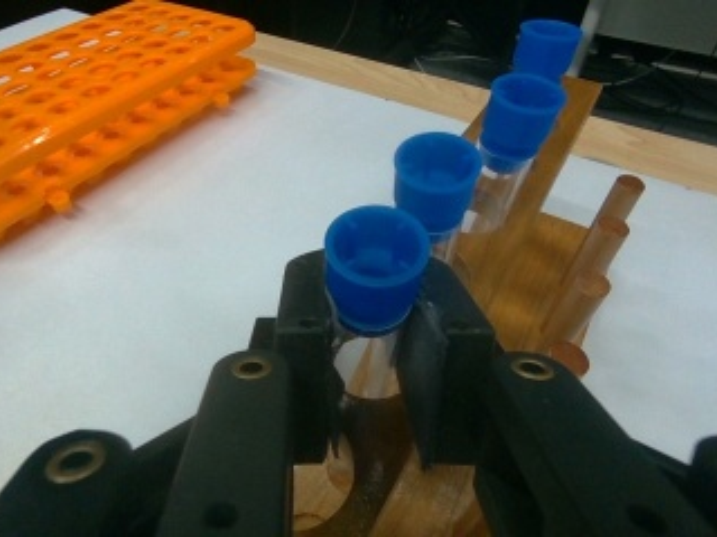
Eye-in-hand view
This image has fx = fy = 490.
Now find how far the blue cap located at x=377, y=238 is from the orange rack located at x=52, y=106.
26.4 centimeters

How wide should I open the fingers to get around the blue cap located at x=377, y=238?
About 1.5 centimeters across.

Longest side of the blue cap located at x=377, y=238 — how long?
Estimated 2.1 centimeters.

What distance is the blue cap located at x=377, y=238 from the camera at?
Somewhere near 8.1 centimeters.

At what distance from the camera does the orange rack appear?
Roughly 27.4 centimeters.

